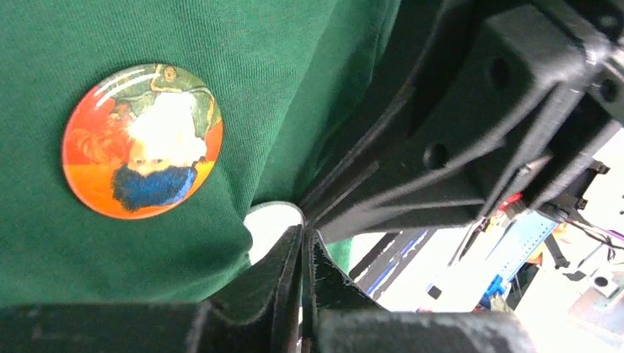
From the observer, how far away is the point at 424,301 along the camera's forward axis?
0.884 meters

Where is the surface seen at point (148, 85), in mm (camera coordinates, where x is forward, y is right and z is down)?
(89, -40, -22)

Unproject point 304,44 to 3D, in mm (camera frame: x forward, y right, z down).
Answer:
(123, -2, -45)

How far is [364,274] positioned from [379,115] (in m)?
0.259

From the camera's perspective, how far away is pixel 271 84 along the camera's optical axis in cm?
12.1

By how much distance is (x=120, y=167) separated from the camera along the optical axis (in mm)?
92

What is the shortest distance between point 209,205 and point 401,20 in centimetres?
8.7

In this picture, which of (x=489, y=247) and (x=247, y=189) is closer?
(x=247, y=189)

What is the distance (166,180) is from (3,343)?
0.075m

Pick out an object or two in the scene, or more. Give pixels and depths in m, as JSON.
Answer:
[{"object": "disc", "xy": [266, 222], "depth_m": 0.151}, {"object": "round brooch", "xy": [142, 141], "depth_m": 0.094}]

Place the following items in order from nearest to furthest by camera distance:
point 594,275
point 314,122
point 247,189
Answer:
1. point 247,189
2. point 314,122
3. point 594,275

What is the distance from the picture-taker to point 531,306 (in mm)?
2821

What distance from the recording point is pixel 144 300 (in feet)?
0.402

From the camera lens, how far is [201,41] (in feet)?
0.317

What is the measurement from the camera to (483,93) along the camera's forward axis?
0.295 feet

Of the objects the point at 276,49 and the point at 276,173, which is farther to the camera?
the point at 276,173

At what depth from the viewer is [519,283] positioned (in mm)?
2941

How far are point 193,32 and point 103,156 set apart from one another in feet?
0.125
